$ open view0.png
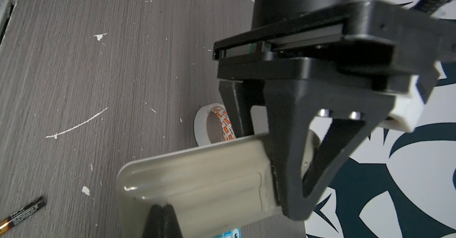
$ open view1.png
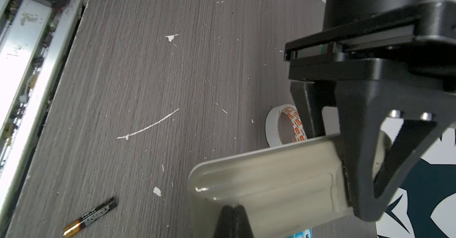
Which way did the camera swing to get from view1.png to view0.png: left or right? right
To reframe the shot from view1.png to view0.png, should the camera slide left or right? right
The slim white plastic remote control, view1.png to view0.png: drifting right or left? left
